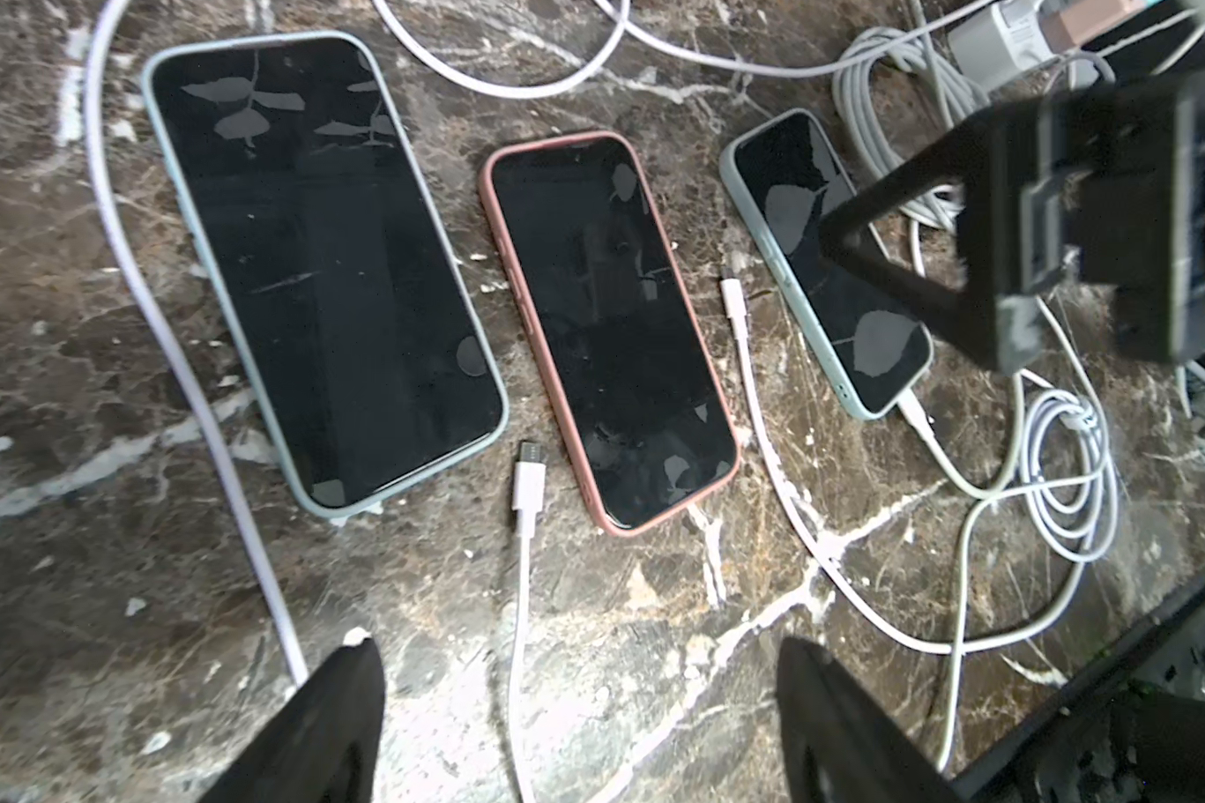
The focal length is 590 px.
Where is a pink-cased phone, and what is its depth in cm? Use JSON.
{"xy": [608, 329], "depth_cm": 24.2}
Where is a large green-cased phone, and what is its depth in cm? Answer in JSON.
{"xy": [325, 269], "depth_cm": 19.9}
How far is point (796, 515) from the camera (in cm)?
27.3
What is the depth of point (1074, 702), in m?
0.328
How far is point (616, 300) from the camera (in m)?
0.245
